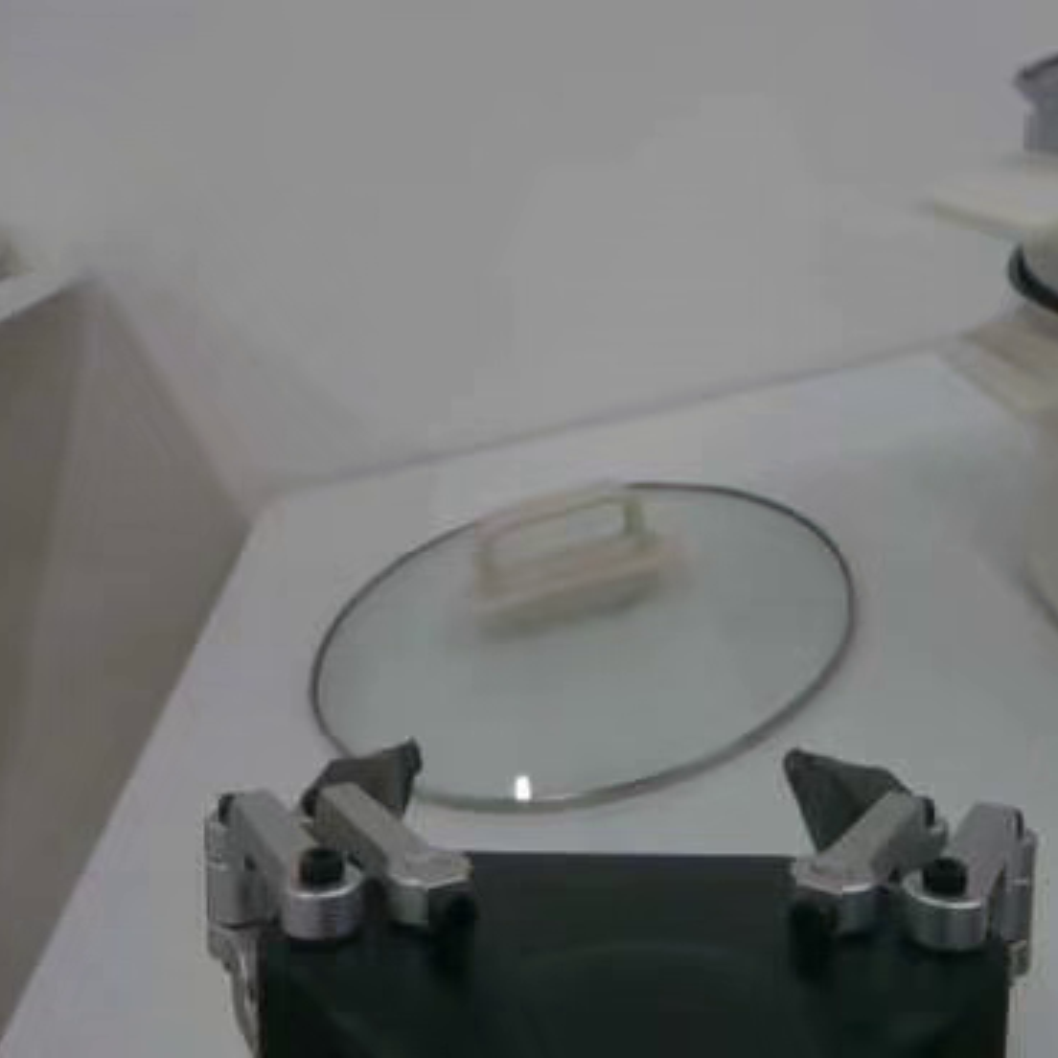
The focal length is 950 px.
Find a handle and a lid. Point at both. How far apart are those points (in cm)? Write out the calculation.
Handle: pixel (1047, 199), depth ≈ 28.8 cm
Lid: pixel (587, 639), depth ≈ 47.3 cm
Difference across the image ≈ 20.7 cm
Depth difference = 47.3 - 28.8 = 18.5 cm
Straight-line distance = √(difference across the image² + depth difference²) = √(20.7² + 18.5²) = 27.8 cm
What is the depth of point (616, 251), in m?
0.674
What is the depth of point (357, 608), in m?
0.545
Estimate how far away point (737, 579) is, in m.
0.495
